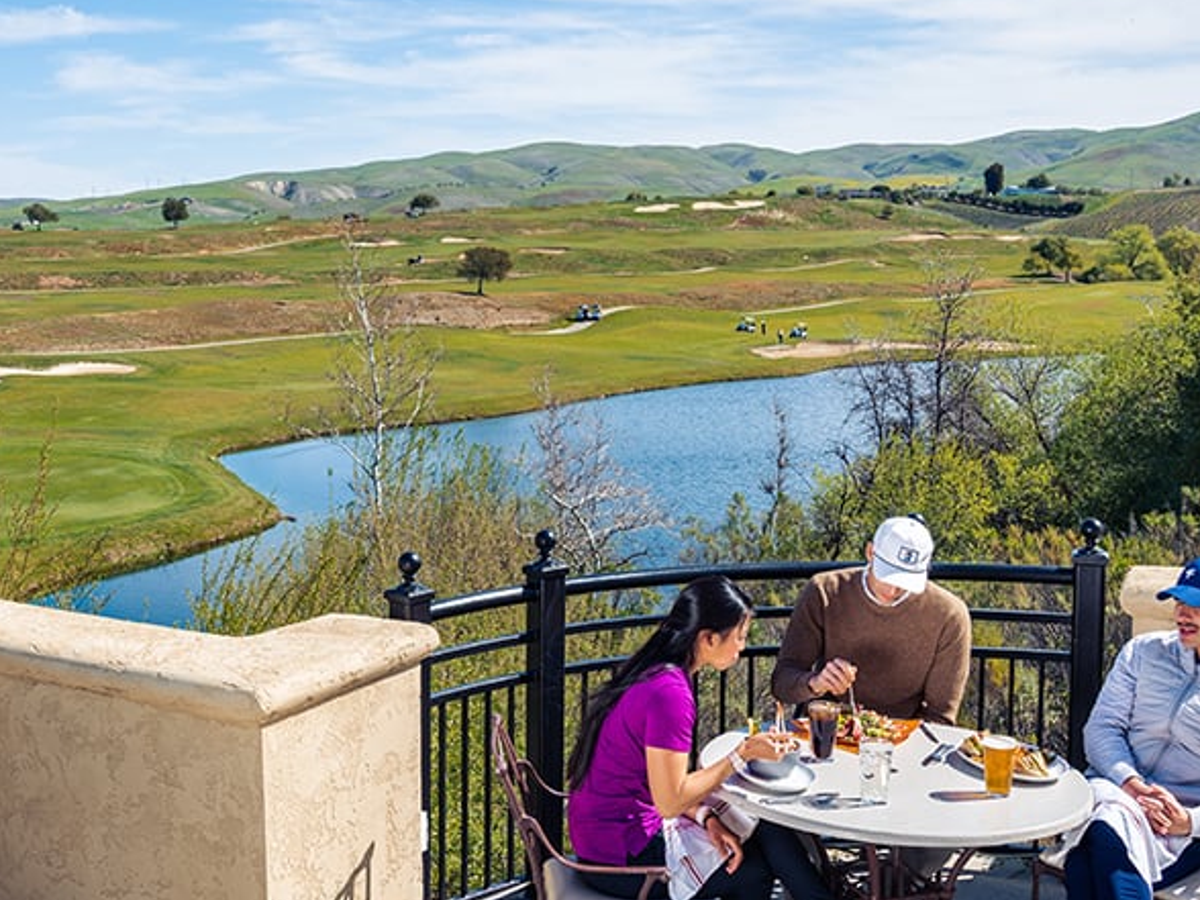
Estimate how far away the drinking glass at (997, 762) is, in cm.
457.8
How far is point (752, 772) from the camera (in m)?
4.61
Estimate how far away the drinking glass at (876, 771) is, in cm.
455.9
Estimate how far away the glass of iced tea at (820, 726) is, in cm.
489.8
